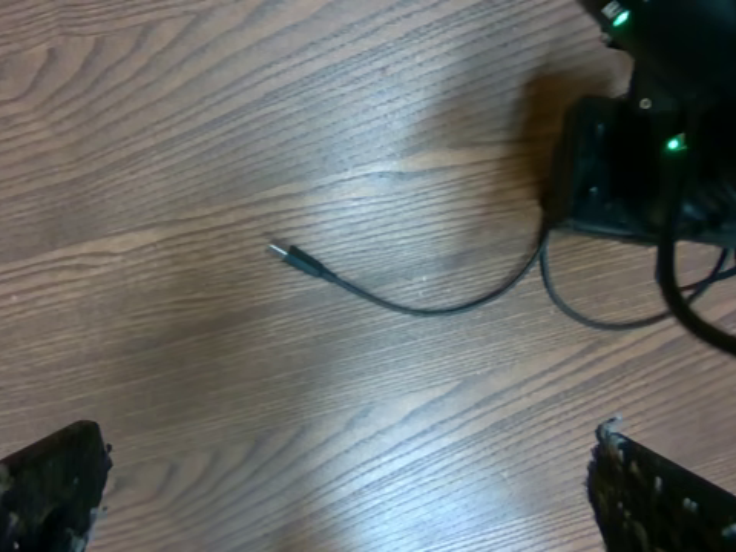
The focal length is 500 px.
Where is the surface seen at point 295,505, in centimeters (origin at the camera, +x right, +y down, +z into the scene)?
(-5.3, 16.7, 36.0)

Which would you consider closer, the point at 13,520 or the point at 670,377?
the point at 13,520

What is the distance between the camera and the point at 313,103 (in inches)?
12.95

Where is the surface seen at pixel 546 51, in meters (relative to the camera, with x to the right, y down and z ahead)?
(0.122, -0.154, 0.344)

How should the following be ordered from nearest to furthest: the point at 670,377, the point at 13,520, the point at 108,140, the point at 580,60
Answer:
the point at 13,520 → the point at 108,140 → the point at 580,60 → the point at 670,377

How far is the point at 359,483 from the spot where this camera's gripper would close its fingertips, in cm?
29.4

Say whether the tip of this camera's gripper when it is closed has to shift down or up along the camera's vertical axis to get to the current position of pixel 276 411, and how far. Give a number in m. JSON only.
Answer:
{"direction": "down", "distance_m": 0.062}

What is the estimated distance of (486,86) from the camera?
0.341m

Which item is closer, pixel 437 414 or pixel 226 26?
pixel 226 26

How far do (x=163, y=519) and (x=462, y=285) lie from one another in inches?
10.63

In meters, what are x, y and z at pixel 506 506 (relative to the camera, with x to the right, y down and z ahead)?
(0.106, 0.176, 0.381)

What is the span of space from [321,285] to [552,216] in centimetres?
15.4

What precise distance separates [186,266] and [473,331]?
0.205 m

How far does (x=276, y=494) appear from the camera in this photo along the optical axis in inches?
14.05

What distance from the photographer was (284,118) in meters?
0.328

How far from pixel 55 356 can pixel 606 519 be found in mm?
346

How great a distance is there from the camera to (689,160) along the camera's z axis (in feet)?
0.667

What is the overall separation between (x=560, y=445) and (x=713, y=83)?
286 millimetres

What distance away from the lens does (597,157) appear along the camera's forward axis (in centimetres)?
26.9

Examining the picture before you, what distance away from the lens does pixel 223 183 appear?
1.075 feet

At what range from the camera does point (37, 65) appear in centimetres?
30.6

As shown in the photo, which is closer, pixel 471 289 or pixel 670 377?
pixel 471 289

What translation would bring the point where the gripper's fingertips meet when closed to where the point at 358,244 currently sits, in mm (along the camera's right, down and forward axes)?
(-4, -55, 248)

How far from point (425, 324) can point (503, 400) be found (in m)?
0.084

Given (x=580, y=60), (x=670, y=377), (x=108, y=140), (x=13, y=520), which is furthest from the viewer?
(x=670, y=377)

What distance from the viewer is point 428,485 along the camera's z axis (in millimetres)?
371

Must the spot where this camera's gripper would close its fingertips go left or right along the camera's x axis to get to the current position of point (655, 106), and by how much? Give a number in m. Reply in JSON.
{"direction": "right", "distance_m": 0.139}
